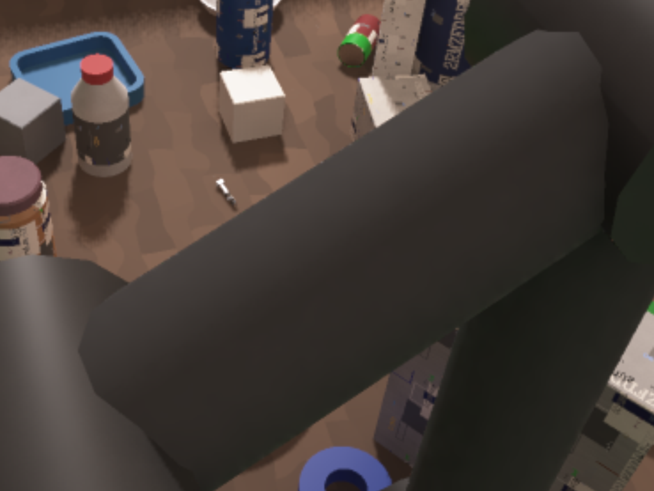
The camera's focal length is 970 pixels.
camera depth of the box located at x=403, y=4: 92.0 cm
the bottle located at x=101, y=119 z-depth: 88.8 cm
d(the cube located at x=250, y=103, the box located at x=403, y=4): 17.5 cm
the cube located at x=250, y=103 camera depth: 96.2 cm
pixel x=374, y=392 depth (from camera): 80.8 cm
